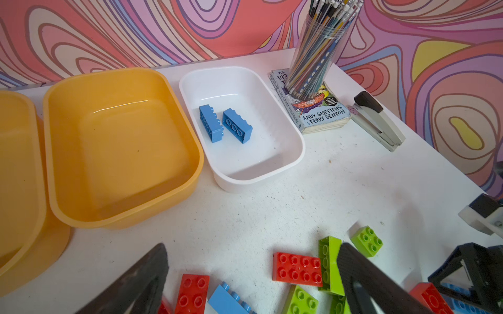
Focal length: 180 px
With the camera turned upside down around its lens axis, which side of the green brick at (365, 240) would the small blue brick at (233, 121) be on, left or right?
Right
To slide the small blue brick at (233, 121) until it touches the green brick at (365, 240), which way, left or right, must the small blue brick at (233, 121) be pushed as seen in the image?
Right
